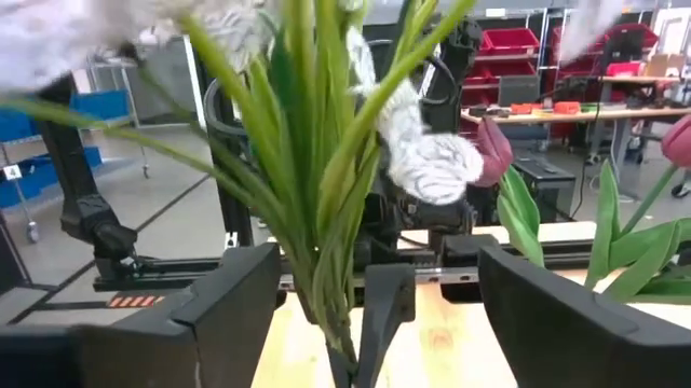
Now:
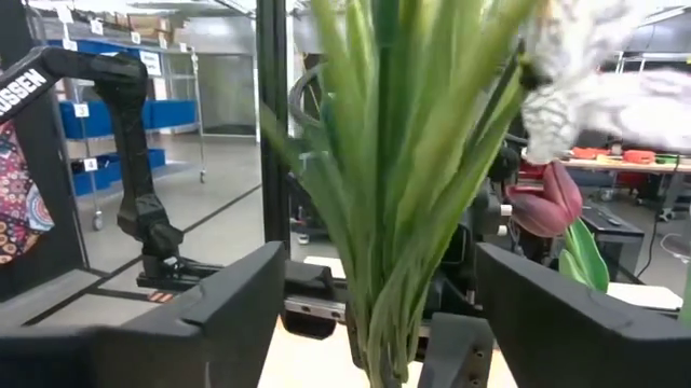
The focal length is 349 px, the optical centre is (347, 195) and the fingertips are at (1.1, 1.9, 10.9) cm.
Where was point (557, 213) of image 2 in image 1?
[492, 164]
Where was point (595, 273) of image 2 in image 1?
[529, 214]
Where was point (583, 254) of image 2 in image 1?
[518, 199]
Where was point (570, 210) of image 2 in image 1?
[502, 160]
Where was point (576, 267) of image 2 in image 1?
[511, 211]
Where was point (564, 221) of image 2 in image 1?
[498, 170]
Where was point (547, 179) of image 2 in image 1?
[482, 135]
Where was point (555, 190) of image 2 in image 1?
[488, 144]
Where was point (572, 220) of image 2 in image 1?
[505, 169]
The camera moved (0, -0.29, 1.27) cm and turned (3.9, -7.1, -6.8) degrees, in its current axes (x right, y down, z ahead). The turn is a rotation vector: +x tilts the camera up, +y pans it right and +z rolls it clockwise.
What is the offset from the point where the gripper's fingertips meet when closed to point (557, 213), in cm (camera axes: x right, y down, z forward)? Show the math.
In image 1: (492, 164)
Lens distortion: small, but there's too little parallax to triangulate reliably
Depth ~ 23.2 cm
Right of the camera = (x - centre x) * depth / focal length = (557 - 347) * 23.2 / 349 = 14.0 cm
Down from the camera = (y - centre y) * depth / focal length = (213 - 195) * 23.2 / 349 = 1.2 cm
Offset = (right, down, depth) - fingertips = (14.0, 1.2, 23.2) - (1.1, 1.9, 10.9) = (12.9, -0.7, 12.3) cm
Between the fingers? no
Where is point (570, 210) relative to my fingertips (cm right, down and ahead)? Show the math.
In image 1: (502, 160)
Lens distortion: small
With the camera's turn undone = (502, 160) rotated by (-3.9, 7.1, 6.8) degrees = (558, 205)
Parallax in x = 558 - 570 = -12 px
Pixels from centre = 558 - 347 = 211 px
Depth = (focal length * move right - pixels from centre * move ahead) / parallax = (349 * 0 - 211 * 1.27) / (-12) = (0 - 267.97) / (-12) = -267.97 / (-12) = 22.3 cm
Right of the camera ~ 14.4 cm
Down from the camera ~ 1.0 cm
Offset = (right, down, depth) - fingertips = (14.4, 1.0, 22.3) - (1.1, 1.9, 10.9) = (13.3, -0.9, 11.4) cm
Between the fingers? no
